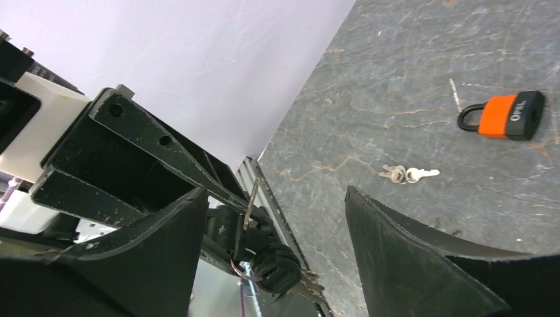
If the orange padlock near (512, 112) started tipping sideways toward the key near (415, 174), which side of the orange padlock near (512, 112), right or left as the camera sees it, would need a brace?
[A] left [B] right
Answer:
A
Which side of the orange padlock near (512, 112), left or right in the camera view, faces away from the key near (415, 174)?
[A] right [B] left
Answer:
A
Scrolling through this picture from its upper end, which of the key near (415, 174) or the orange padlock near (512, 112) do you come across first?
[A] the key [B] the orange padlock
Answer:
B
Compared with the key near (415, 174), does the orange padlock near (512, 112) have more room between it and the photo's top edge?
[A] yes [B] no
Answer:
B
